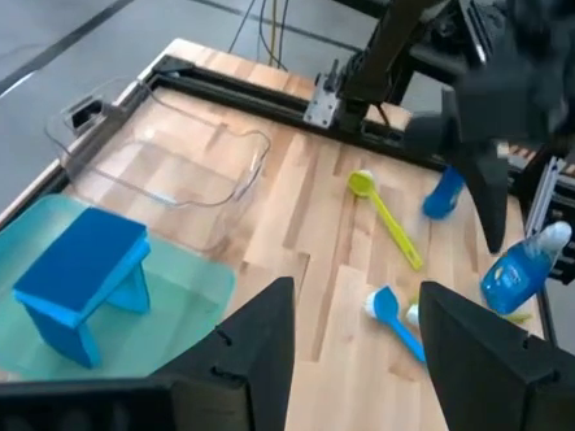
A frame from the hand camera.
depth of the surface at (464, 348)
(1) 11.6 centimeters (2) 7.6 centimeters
(2) 7.6 centimeters

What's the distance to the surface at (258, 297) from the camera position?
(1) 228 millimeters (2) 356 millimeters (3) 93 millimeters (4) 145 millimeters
(3) 93 millimeters

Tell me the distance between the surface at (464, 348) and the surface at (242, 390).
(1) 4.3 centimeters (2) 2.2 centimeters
(1) 4.3 centimeters

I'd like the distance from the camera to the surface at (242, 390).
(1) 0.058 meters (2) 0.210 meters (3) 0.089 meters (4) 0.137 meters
(1) 0.058 meters

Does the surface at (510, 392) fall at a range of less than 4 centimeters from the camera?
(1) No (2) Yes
(1) No

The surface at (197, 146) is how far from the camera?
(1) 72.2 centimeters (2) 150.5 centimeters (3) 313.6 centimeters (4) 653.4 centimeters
(1) 72.2 centimeters

